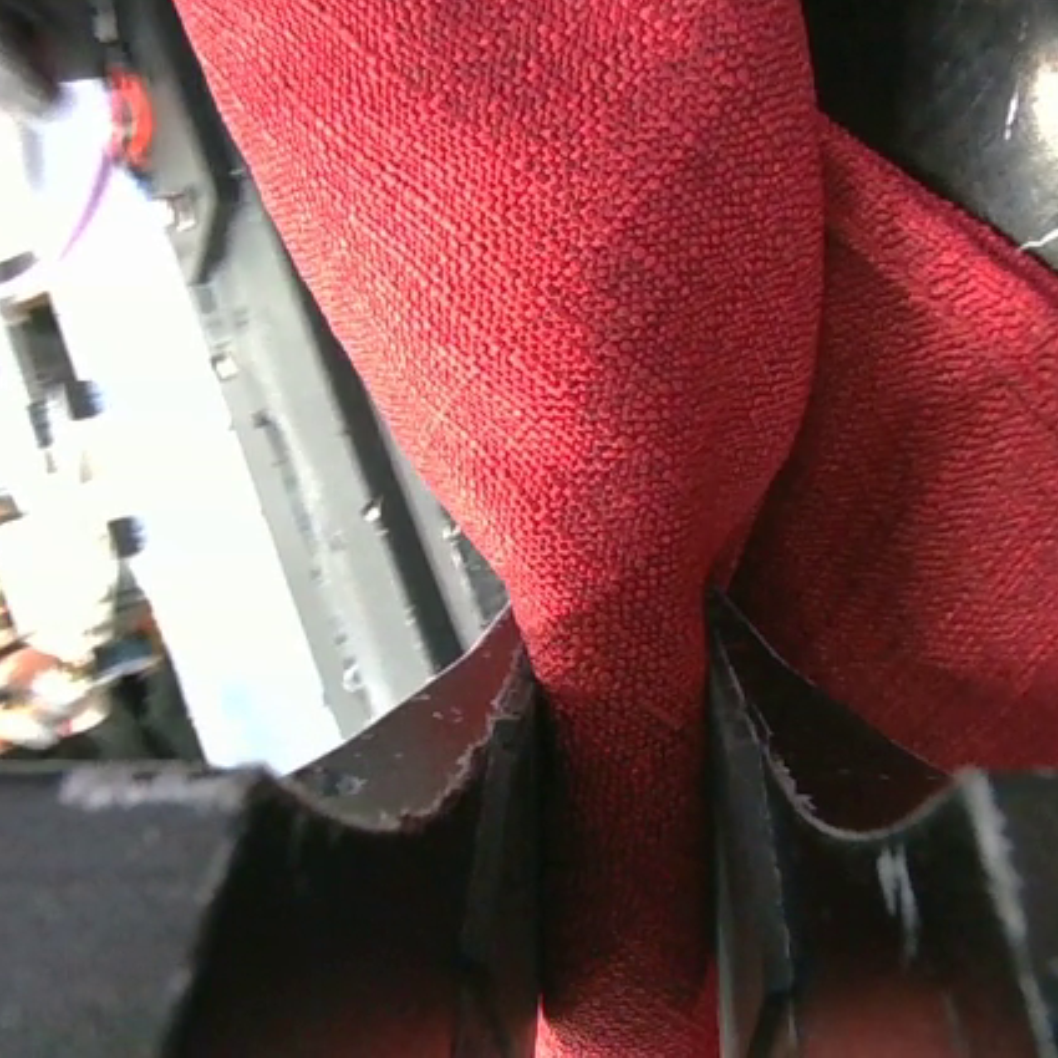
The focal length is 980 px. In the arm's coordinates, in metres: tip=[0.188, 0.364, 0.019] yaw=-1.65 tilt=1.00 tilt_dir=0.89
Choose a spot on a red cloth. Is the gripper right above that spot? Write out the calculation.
Red cloth: at (516, 88)
Where the gripper would land: (688, 574)
Error right in the picture ≈ 0.023 m, ignoring height (the point only appears left of the landing spot because of the viewpoint)
Error up in the picture ≈ 0.073 m
Picture right, in the arm's axes = (cos(yaw), sin(yaw)) = (cos(-1.65), sin(-1.65)) = (-0.079, -0.997)
Picture up, in the arm's axes = (-sin(yaw), cos(yaw)) = (0.997, -0.079)
Move = error right × picture right + error up × picture up = 0.023 × (-0.079, -0.997) + 0.073 × (0.997, -0.079) = (0.071, -0.029) m
New position = tip + move = (0.188, 0.364) + (0.071, -0.029) = (0.259, 0.335) m
Length of the move = √(0.071² + (-0.029)²) = 0.077 m
Lined up (within 0.02 m)? 0.077 ≥ 0.02, so no
